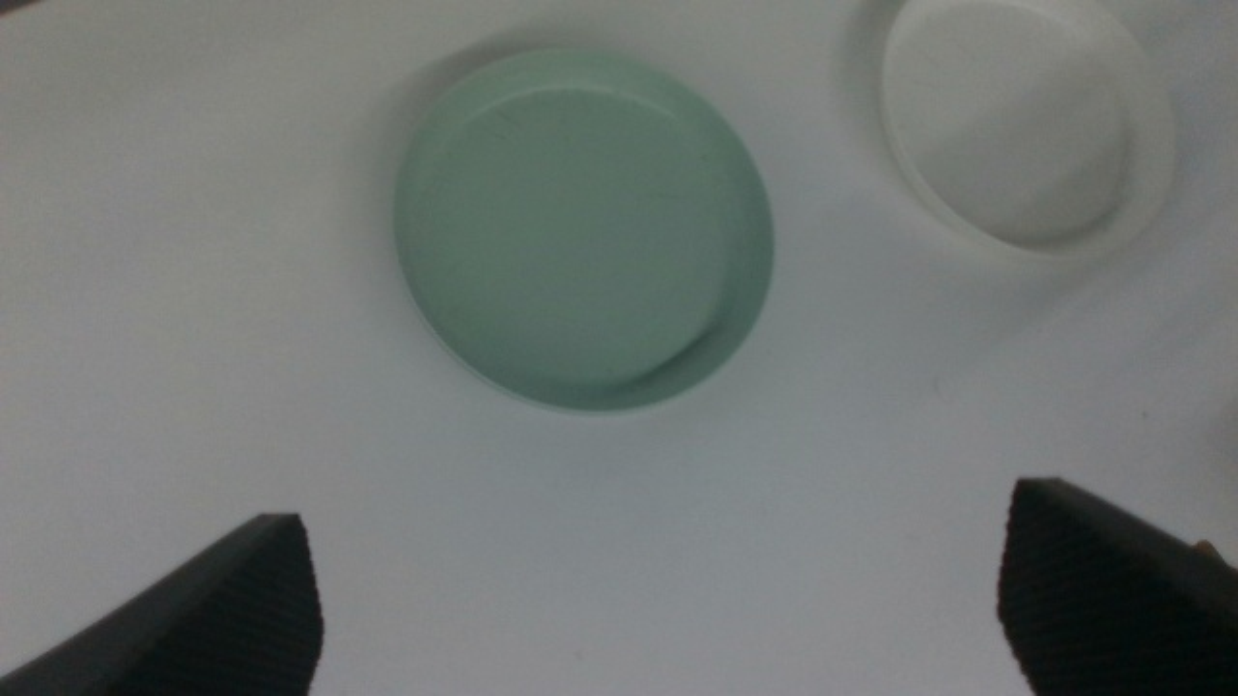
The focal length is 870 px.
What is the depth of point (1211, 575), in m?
0.087
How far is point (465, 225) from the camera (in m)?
0.425
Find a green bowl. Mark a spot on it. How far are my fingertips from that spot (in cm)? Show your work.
Where the fingertips would meet: pixel (647, 576), depth ≈ 11.9 cm
Green bowl: pixel (583, 229), depth ≈ 44.4 cm
Forward = object depth − fingertip depth = 44.4 − 11.9 = 32.5 cm
Right of the fingertips ≈ -2.2 cm
Down from the fingertips ≈ -9.2 cm
Distance = √(forward² + right² + down²) = √(32.5² + (-2.2)² + (-9.2)²) = 33.8 cm
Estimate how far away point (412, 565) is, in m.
0.378
